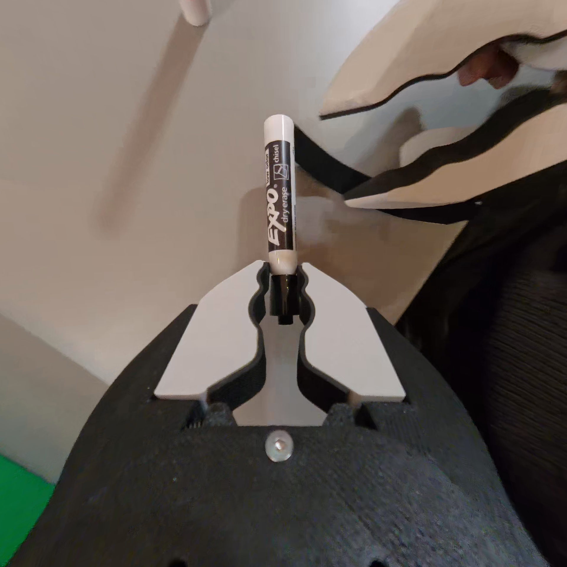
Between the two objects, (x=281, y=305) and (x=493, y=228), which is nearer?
(x=281, y=305)

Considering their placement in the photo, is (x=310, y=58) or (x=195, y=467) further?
(x=310, y=58)

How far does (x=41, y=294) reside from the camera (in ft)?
0.565

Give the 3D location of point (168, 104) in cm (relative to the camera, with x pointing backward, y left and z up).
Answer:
(-16.7, 8.1, 12.6)

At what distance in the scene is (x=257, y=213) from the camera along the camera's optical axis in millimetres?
181

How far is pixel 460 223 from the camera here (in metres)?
0.197

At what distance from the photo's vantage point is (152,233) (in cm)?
17.5

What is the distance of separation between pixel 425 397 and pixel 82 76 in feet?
0.859

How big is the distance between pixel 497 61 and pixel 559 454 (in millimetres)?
243

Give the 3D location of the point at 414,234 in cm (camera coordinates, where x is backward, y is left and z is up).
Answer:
(-19.4, -10.7, 4.0)

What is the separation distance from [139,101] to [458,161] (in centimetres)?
20.0

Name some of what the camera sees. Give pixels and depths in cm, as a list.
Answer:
- black-and-white marker [278,196]: 13.4 cm
- strap [322,159]: 17.5 cm

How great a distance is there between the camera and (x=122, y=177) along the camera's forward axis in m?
0.169

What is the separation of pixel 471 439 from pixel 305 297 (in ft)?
0.212

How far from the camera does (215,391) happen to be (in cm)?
6.5

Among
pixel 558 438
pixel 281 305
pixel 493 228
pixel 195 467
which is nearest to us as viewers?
pixel 195 467

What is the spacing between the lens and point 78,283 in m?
0.174

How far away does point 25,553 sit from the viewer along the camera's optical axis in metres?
0.040
